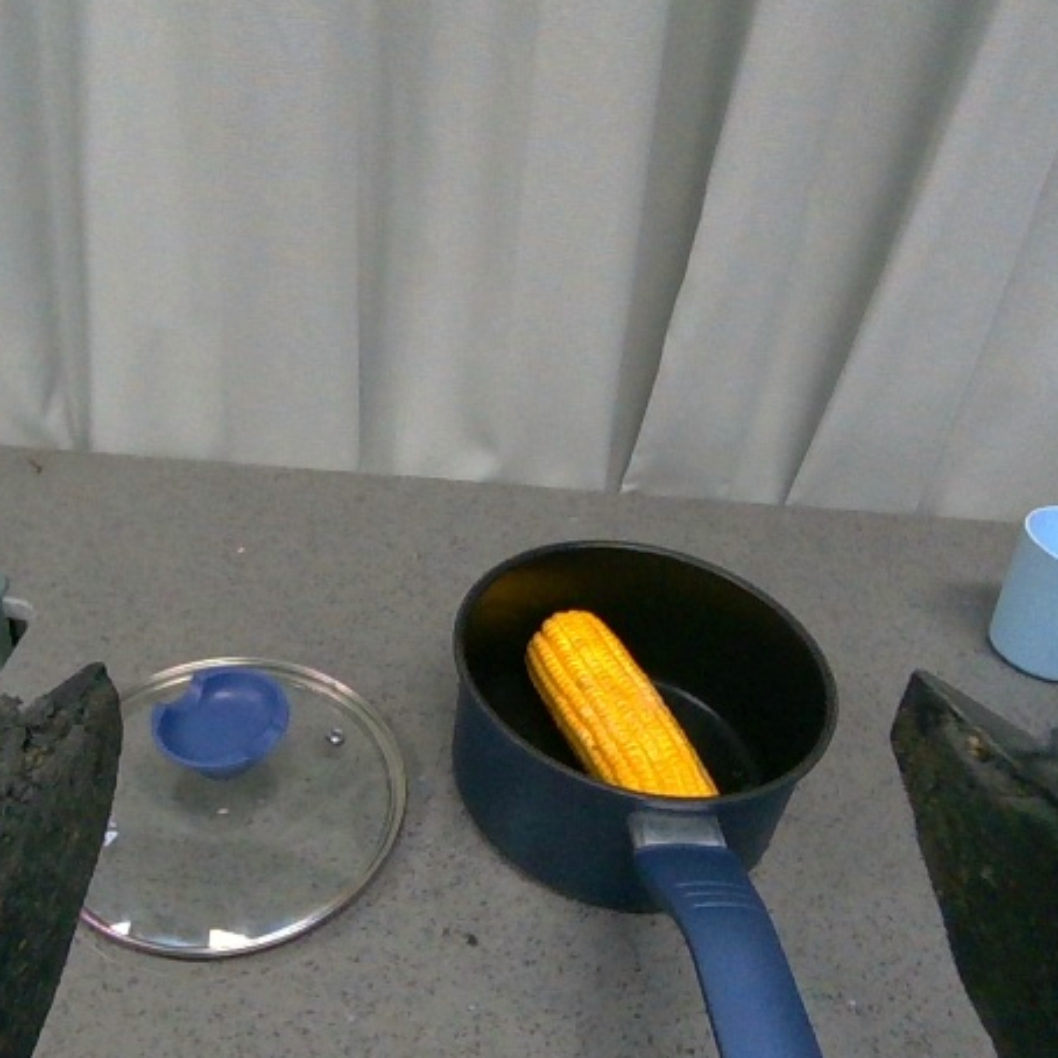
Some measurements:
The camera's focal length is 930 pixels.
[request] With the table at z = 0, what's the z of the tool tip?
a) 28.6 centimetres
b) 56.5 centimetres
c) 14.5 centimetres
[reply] a)
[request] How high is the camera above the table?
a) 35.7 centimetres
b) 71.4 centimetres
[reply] a)
